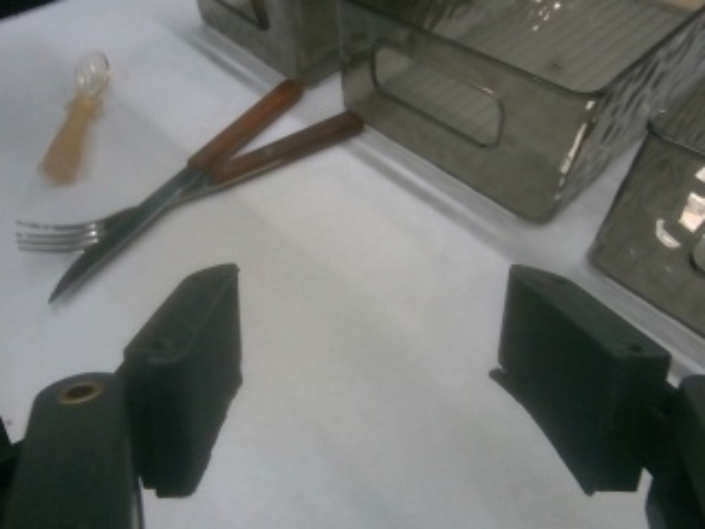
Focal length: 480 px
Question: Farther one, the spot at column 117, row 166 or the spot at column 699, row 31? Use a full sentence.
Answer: Depth comparison of the spot at column 117, row 166 and the spot at column 699, row 31: the farther is the spot at column 117, row 166.

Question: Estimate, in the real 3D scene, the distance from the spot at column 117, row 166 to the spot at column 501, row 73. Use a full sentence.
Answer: The distance separating the spot at column 117, row 166 and the spot at column 501, row 73 is roughly 0.230 meters.

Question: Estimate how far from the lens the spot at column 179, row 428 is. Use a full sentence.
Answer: The z-distance from the camera to the spot at column 179, row 428 is 0.068 meters.

